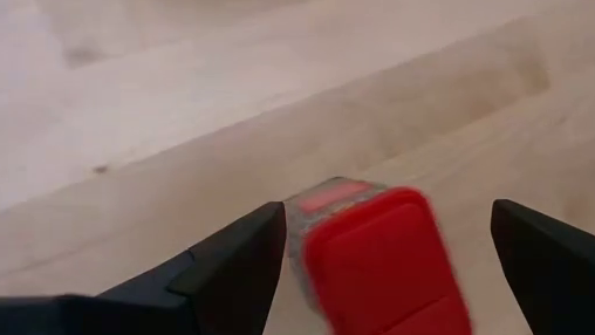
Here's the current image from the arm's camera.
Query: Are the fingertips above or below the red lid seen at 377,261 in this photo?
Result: above
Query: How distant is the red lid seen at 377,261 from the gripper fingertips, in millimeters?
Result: about 22 mm
